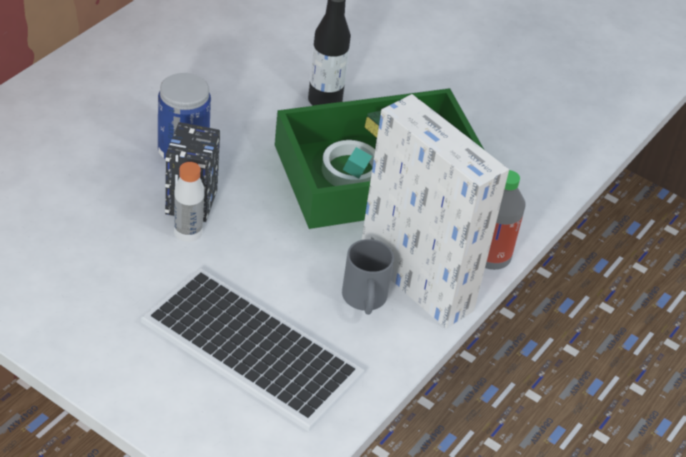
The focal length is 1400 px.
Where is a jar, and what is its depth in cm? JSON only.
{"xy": [181, 106], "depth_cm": 215.9}
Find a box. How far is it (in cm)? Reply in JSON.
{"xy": [433, 208], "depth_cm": 194.9}
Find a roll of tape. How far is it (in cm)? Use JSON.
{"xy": [342, 151], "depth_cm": 229.0}
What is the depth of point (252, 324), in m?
2.001
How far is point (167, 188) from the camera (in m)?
2.124
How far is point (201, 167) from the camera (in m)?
2.082
